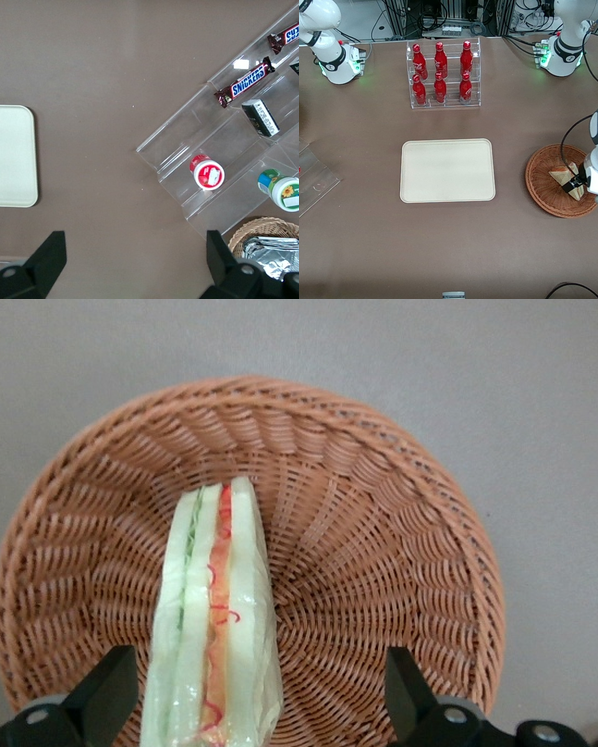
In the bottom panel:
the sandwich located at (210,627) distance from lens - 20 centimetres
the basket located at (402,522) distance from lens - 26 centimetres
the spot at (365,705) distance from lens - 29 centimetres
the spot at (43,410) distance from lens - 28 centimetres
